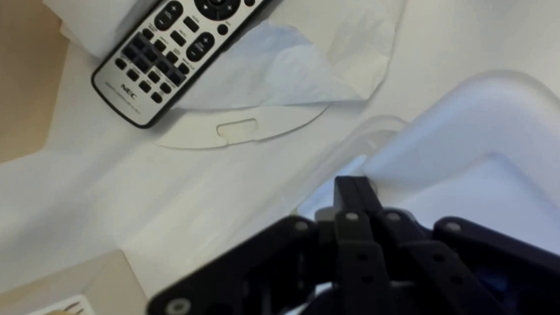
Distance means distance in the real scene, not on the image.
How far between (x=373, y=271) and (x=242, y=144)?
19.2 centimetres

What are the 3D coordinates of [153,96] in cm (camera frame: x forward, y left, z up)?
(24.2, 8.3, 4.0)

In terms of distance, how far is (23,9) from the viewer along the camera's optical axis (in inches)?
8.00

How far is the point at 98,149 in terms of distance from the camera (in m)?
0.269

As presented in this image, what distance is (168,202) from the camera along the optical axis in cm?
27.9

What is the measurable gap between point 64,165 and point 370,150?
0.746ft

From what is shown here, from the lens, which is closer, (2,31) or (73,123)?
(2,31)

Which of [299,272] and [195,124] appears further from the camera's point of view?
[195,124]

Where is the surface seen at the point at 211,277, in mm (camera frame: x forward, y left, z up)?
(95, 18, -32)

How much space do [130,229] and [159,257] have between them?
0.104 feet

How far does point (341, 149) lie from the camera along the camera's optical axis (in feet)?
0.906

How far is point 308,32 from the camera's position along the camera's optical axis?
0.250 meters

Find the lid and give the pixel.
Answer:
(515, 204)

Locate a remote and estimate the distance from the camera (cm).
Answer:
(162, 54), 23.8 cm

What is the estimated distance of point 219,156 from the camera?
273 millimetres

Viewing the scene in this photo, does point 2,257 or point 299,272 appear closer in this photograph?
point 299,272

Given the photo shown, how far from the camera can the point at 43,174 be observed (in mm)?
271

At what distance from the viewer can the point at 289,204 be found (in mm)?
282

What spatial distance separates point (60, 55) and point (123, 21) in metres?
0.058
